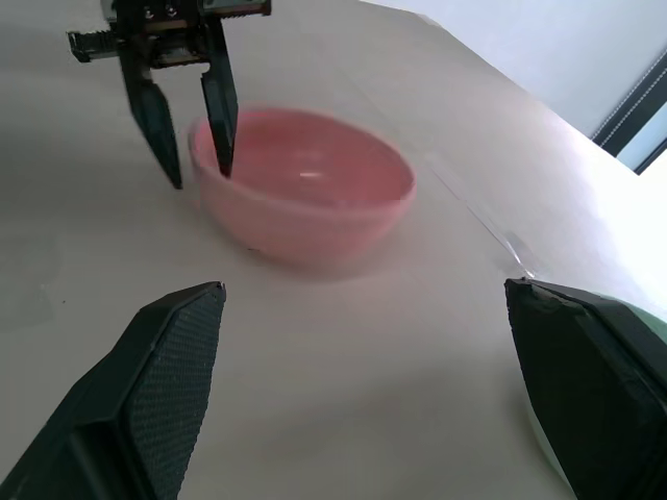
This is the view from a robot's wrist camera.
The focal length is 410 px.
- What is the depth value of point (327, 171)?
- 31.3 centimetres
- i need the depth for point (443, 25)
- 87.1 centimetres
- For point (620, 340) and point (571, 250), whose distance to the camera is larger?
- point (571, 250)
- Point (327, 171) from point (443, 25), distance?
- 74.1 centimetres
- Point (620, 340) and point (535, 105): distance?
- 75.1 centimetres
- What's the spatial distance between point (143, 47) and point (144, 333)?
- 19.8 centimetres
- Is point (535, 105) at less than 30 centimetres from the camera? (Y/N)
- N
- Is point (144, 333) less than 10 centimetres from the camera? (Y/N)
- Y
